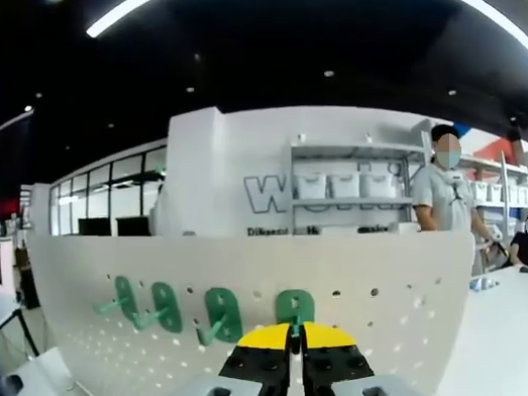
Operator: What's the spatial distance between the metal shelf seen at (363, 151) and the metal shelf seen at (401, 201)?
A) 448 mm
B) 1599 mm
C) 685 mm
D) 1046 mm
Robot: C)
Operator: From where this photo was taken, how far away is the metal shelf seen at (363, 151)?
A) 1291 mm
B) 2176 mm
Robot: B)
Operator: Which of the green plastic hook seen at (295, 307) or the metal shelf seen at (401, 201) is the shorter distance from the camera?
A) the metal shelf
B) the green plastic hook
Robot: B)
